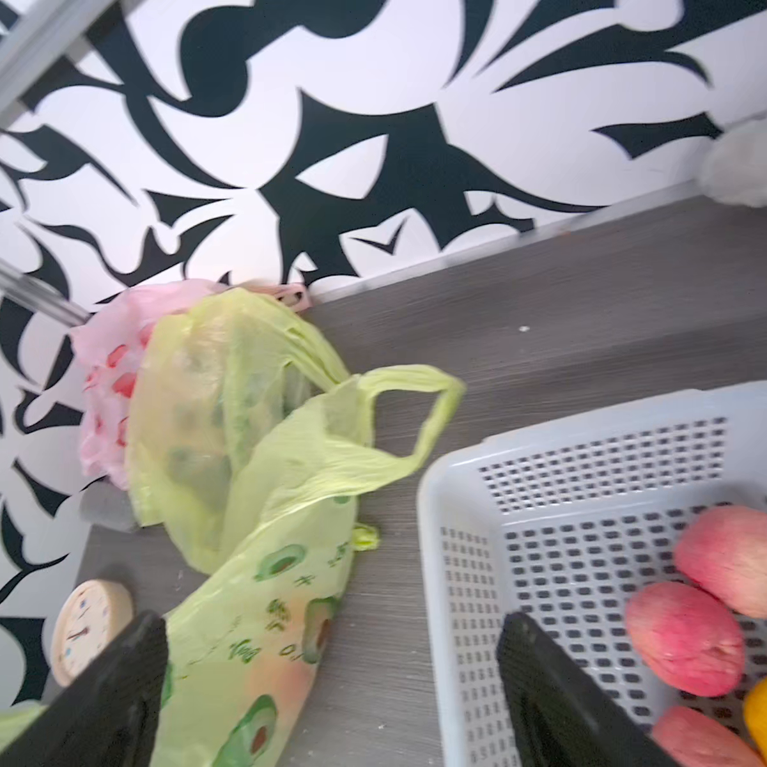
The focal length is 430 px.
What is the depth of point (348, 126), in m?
0.458
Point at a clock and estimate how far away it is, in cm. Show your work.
Pixel: (95, 613)
Endpoints: (50, 659), (121, 584)
Size in pixels = √((121 - 50)² + (659 - 584)²) = 103 px
True size ≈ 15.4 cm
Distance = focal length · true size / size in pixels = 430 · 15.4 / 103 = 64.3 cm
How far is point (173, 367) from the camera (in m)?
0.661
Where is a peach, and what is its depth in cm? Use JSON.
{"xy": [739, 552], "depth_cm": 27.6}
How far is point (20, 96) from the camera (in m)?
0.469
